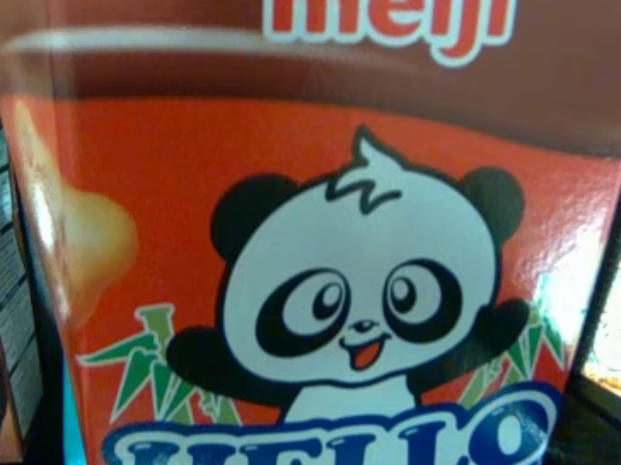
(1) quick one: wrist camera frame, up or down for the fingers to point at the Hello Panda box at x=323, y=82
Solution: up
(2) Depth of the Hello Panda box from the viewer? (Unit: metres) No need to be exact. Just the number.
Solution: 0.05
